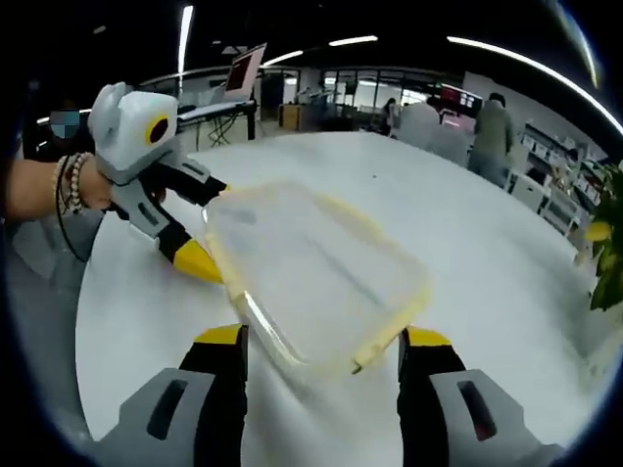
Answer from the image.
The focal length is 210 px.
Would point (255, 111) be more than 400 mm from the camera in this shot? Yes
Would point (186, 163) be more than 100 mm from the camera in this shot? Yes
Would point (199, 211) be more than 200 mm from the camera in this shot? Yes
Would point (390, 392) be more than 260 mm from the camera in this shot? No
Would point (435, 160) be more than 410 mm from the camera in this shot? Yes
Would point (171, 279) be more than 90 mm from the camera in this shot? Yes
distance from camera to point (379, 70)? Use mm. 4133
Q: distance between point (171, 279) and point (186, 163)? Use mm. 125
